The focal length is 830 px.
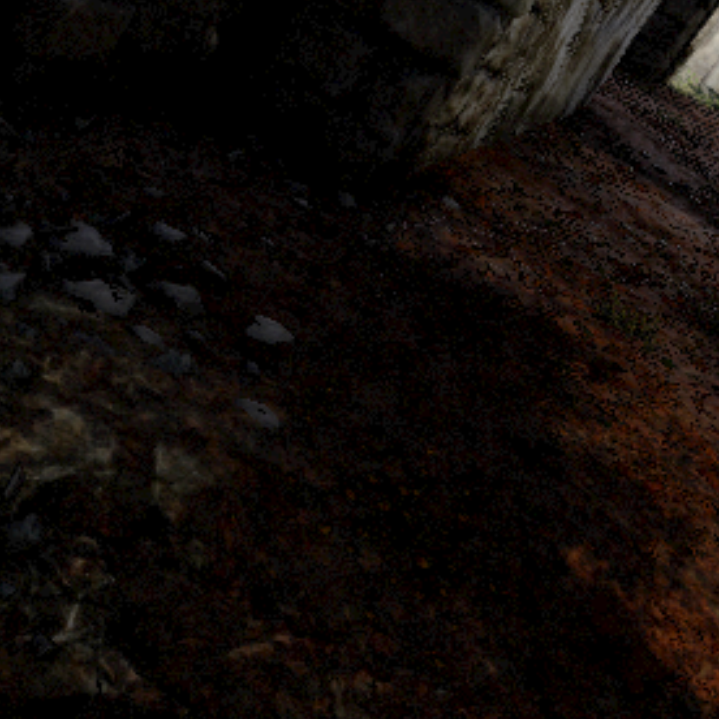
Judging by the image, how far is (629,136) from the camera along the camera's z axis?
8.98 meters

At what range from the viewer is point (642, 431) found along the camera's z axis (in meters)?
3.35

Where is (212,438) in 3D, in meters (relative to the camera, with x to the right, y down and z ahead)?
(-0.37, 0.18, 2.10)

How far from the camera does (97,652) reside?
5.04ft

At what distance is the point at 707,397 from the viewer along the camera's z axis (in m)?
3.96

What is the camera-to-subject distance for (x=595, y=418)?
320cm

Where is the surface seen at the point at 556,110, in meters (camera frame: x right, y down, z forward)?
(1.79, -2.35, 7.71)

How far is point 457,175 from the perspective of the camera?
16.8 ft

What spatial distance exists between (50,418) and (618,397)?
2388 millimetres

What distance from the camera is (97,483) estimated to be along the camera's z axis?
1770mm

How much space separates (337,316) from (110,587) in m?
1.52

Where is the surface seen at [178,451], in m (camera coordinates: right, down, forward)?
(-0.43, 0.20, 1.98)

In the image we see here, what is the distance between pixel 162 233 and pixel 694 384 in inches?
99.7

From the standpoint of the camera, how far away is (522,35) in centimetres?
487

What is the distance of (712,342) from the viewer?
4.49 metres

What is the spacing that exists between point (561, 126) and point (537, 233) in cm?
347
